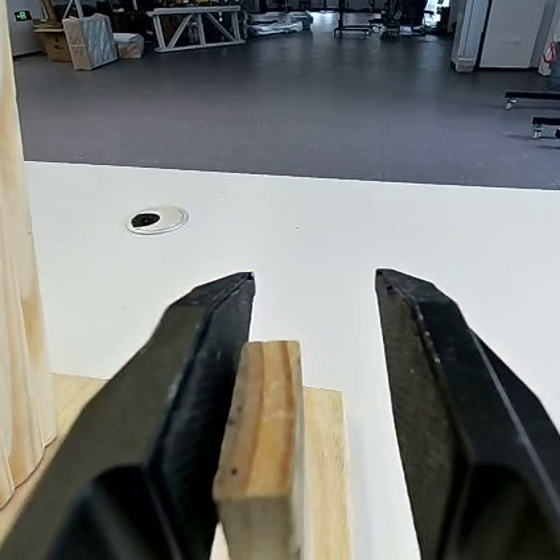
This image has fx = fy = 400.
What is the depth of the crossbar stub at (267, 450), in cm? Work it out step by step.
Actual size ≈ 1.3 cm
Edge pixels: (222, 450), (303, 450)
Apparent size = 303 − 222 = 81 px
Distance = focal length × actual size ÷ apparent size = 400 × 1.3 ÷ 81 = 6.4 cm
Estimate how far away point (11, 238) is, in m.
0.126
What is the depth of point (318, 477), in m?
0.169
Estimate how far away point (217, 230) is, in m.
0.404
